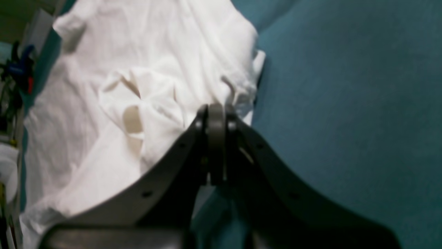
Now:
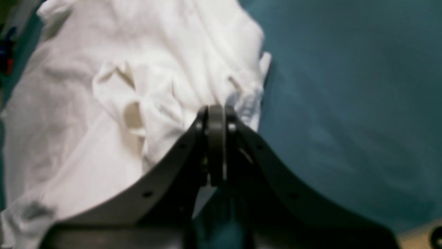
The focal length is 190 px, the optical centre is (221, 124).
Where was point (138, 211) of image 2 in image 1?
on the gripper
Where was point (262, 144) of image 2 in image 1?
on the gripper
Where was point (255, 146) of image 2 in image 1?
on the gripper
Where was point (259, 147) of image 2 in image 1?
on the gripper
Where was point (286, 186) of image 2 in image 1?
on the gripper
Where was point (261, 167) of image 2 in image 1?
on the gripper
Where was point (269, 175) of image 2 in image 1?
on the gripper
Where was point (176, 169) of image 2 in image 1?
on the gripper
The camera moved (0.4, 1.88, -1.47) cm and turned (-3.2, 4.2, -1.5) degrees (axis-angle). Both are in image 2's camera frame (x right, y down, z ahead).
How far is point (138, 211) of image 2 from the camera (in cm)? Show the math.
Match in image 1: it moves with the camera, so can't triangulate
Depth by eye ~ 5.0 cm
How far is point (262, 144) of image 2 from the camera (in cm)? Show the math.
Match in image 1: it moves with the camera, so can't triangulate
Depth by eye ~ 8.3 cm
